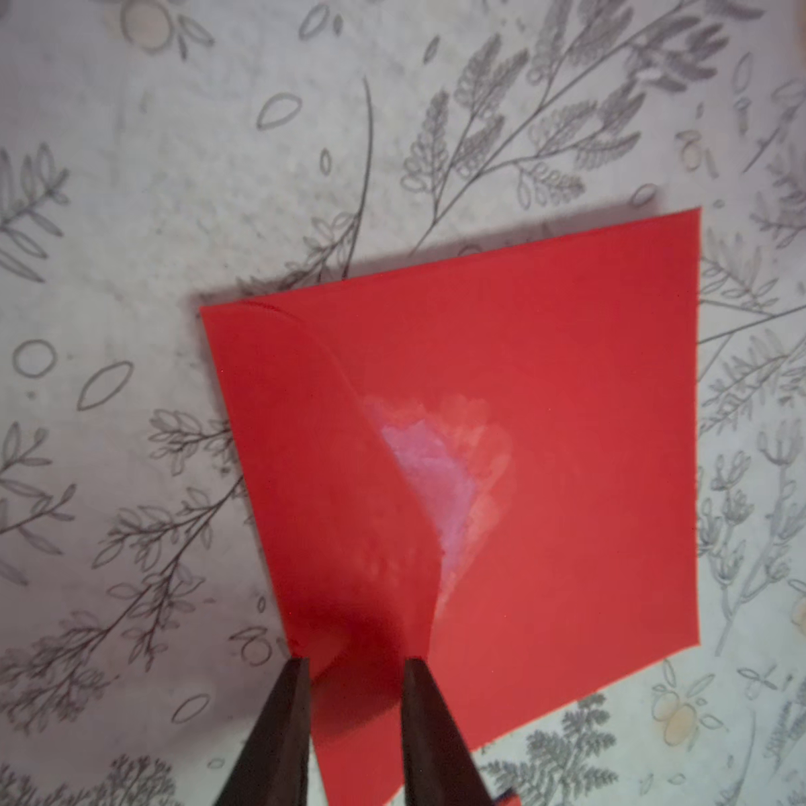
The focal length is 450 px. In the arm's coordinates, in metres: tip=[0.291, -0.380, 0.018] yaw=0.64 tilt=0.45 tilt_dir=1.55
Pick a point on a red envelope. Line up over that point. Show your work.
Red envelope: pixel (461, 407)
Going straight down, the gripper lands at: (368, 673)
Error right in the picture ≈ 0.019 m
Error up in the picture ≈ 0.052 m
Picture right, in the arm's axes = (cos(yaw), sin(yaw)) = (cos(0.64), sin(0.64)) = (0.802, 0.597)
Picture up, in the arm's axes = (-sin(yaw), cos(yaw)) = (-0.597, 0.802)
Move = error right × picture right + error up × picture up = 0.019 × (0.802, 0.597) + 0.052 × (-0.597, 0.802) = (-0.016, 0.053) m
Goal = tip + move = (0.291, -0.380) + (-0.016, 0.053) = (0.275, -0.327) m
Length of the move = √((-0.016)² + 0.053²) = 0.055 m
Already lined up (within 0.02 m)? 0.055 ≥ 0.02, so no
